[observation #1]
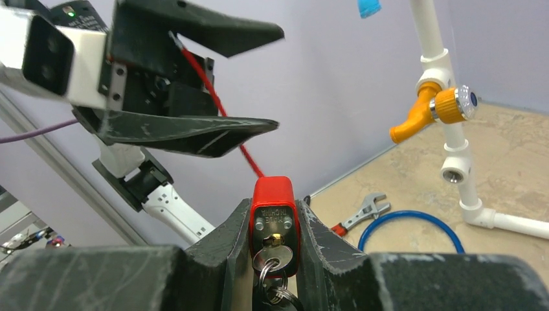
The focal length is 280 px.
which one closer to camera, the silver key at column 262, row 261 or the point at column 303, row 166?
The silver key at column 262, row 261

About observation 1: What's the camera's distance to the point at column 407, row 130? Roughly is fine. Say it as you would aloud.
Thirty-two centimetres

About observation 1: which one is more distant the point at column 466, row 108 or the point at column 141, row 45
The point at column 466, row 108

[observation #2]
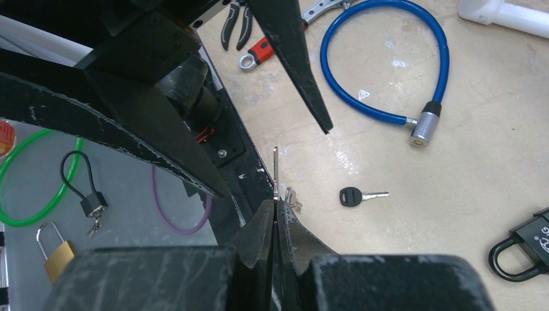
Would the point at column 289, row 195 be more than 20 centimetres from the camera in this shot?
Yes

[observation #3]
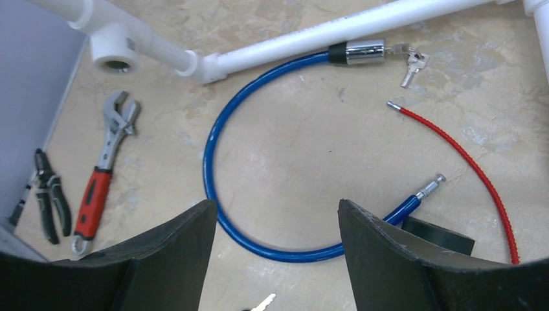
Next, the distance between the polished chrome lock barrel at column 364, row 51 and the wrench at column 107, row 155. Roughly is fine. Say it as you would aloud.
Forty centimetres

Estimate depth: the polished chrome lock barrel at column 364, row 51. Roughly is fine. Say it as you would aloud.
Thirty centimetres

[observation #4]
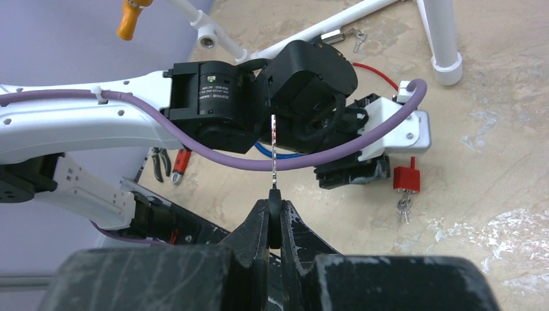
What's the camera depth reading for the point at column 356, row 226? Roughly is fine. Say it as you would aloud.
Forty-two centimetres

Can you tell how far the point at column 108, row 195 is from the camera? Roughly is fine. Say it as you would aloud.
Forty-five centimetres

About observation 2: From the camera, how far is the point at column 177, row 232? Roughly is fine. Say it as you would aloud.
Forty-three centimetres

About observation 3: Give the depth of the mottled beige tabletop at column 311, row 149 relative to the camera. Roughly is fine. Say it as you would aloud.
Thirty-two centimetres

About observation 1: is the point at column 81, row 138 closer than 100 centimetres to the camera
Yes

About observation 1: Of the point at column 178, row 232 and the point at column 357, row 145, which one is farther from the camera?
The point at column 357, row 145

